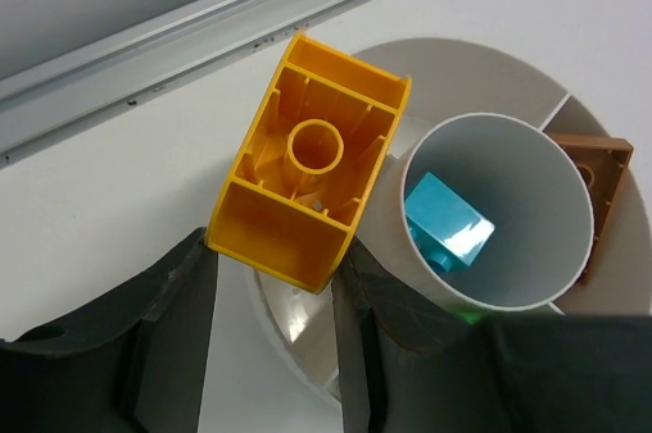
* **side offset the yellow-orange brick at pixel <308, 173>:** 1.0 centimeters to the right
